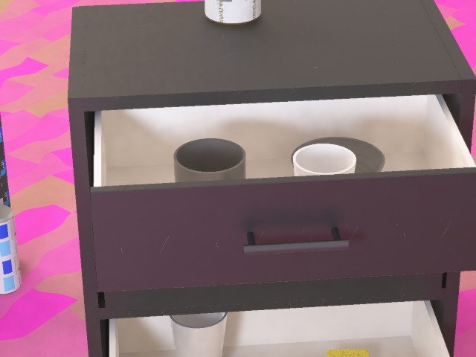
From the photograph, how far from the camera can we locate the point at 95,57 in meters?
1.687

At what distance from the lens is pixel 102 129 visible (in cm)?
165.4

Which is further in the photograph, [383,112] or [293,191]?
[383,112]

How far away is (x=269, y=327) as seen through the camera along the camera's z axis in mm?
1900

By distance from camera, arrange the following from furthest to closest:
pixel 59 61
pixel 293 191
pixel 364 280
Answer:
pixel 59 61
pixel 364 280
pixel 293 191

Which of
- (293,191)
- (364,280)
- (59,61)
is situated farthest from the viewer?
(59,61)

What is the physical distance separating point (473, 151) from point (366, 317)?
633 mm

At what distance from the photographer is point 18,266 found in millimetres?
2056

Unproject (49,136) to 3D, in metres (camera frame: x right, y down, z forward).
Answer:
(-0.347, -0.077, 2.504)

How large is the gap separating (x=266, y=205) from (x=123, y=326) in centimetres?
48.5

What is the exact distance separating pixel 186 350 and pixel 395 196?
0.464 meters

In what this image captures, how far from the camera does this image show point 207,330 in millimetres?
1789

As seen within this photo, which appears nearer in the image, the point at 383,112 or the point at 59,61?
the point at 383,112

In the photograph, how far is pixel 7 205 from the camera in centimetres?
209.6

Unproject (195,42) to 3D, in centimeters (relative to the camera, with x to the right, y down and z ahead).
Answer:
(-5.4, -17.3, 172.4)

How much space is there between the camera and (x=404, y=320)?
75.37 inches

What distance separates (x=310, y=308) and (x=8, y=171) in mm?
738

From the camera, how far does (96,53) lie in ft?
5.565

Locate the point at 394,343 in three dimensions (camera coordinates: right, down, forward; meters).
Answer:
(0.220, 0.232, 1.912)

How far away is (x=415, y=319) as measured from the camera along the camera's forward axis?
6.193 ft

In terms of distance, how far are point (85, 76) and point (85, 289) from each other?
0.277m

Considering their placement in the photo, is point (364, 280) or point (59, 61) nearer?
point (364, 280)

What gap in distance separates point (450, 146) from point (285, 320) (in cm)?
41.0
